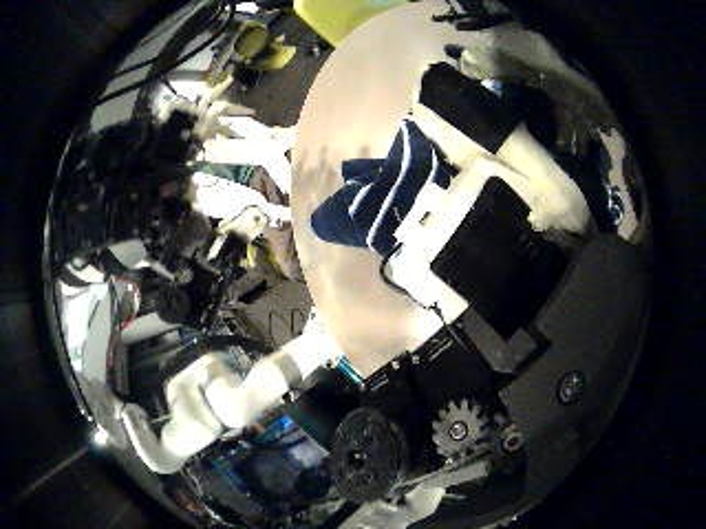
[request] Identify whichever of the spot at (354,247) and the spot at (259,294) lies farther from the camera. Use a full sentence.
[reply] Out of the spot at (354,247) and the spot at (259,294), the one further from the camera is the spot at (259,294).
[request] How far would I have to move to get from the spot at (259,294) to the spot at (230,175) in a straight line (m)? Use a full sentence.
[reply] A straight line from the spot at (259,294) to the spot at (230,175) would be 1.126 m long.
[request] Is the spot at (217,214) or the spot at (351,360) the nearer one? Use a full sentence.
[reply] Between the spot at (217,214) and the spot at (351,360), the lens is nearest to the spot at (351,360).
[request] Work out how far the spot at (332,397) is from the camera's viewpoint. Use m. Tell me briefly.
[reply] The spot at (332,397) is at a depth of 0.415 m.
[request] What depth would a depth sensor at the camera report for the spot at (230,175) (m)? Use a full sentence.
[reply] The picture puts the spot at (230,175) at a depth of 0.585 m.
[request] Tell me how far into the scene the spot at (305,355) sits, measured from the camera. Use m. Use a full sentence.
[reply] From the lens, the spot at (305,355) is about 0.344 m away.
